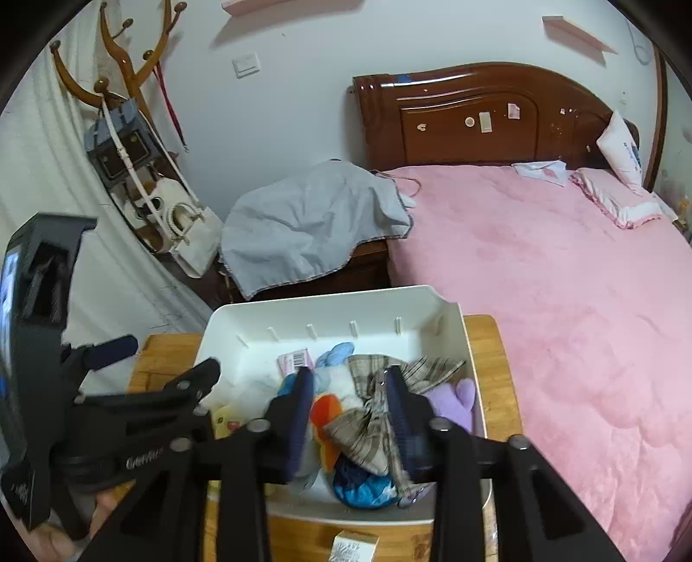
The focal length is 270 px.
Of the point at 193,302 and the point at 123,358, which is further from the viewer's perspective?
the point at 193,302

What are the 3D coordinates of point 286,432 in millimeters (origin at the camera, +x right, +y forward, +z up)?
(-20, 76, -40)

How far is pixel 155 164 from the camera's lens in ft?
1.914

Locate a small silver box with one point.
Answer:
[355, 545]

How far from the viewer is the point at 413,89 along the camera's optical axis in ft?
2.194

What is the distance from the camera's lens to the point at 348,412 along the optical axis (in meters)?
0.215

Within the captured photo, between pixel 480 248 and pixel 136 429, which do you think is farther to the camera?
pixel 480 248

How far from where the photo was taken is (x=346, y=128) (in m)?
0.861

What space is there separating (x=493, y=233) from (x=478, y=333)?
0.418 m

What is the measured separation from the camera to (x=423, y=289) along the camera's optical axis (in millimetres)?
301

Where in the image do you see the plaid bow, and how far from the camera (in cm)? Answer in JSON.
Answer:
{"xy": [368, 419], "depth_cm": 21.2}

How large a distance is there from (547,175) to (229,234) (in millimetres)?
1234

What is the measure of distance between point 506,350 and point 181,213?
93.0cm

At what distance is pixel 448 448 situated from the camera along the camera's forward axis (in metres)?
0.063

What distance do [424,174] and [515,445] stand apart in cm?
93.1

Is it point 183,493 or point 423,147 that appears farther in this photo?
point 423,147

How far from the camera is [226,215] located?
107.5 cm

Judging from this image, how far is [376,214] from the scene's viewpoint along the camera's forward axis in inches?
27.39

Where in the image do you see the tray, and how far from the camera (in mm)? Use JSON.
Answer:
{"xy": [241, 320], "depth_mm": 355}

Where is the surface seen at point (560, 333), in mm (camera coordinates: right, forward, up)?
(431, 420, -59)
